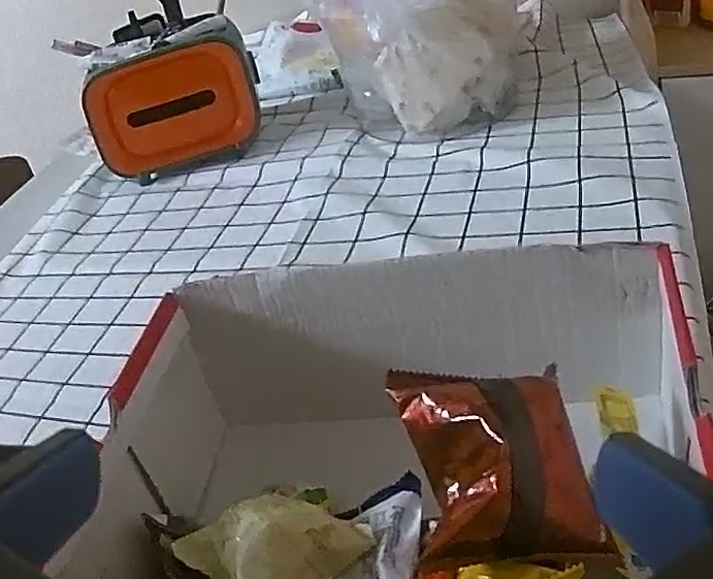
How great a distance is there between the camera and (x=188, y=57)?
2.546ft

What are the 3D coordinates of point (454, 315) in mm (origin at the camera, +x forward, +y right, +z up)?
(412, 53, -14)

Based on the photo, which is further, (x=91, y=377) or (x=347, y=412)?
(x=91, y=377)

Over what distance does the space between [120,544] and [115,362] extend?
0.813 feet

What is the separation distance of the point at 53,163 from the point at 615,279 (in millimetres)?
848

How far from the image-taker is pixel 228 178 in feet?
2.65

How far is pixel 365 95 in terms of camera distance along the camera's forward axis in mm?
798

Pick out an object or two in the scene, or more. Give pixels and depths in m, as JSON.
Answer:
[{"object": "box", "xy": [420, 320], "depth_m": 0.418}, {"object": "foil bag", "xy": [492, 465], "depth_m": 0.284}]

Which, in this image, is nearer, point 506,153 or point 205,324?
point 205,324

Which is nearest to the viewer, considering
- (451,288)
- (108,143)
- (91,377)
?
(451,288)

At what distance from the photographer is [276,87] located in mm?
977

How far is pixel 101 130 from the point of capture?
79.6 centimetres

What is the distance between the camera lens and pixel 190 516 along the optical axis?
0.42m

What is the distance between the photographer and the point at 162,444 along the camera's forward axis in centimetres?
40.3

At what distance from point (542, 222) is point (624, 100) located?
0.24 meters

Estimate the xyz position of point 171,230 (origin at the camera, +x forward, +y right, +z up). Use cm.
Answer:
(73.8, -18.2, 5.7)

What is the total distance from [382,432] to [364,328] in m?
0.07

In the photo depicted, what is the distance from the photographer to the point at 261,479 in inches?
17.42
